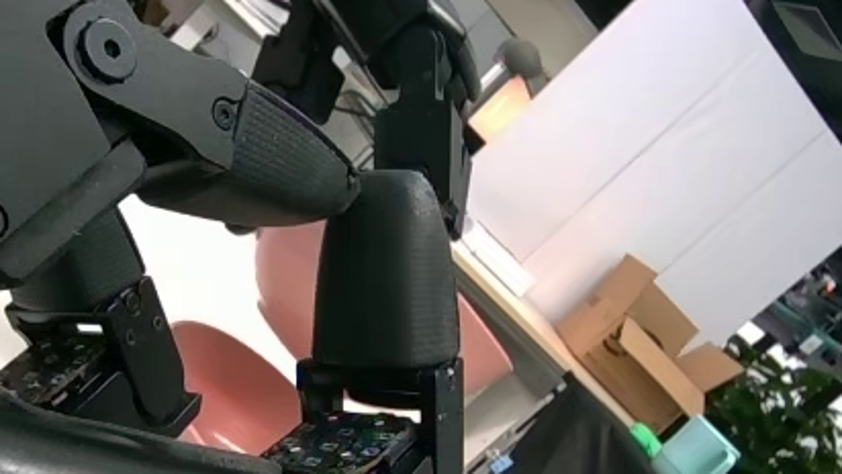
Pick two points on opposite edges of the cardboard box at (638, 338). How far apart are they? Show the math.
Actual span ~ 40.6 cm
Edge pixels: (594, 292), (705, 409)
Span in the image = sqrt((705 - 594)**2 + (409 - 292)**2) = 161 px
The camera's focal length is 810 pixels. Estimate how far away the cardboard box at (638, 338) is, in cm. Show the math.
Depth = focal length * actual span / span in the image = 810 * 40.6 / 161 = 204.3 cm
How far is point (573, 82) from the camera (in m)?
2.025
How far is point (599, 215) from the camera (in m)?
2.141
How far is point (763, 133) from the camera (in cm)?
209.3
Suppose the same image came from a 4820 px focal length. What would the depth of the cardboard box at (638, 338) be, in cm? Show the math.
Depth = focal length * actual span / span in the image = 4820 * 40.6 / 161 = 1215.5 cm
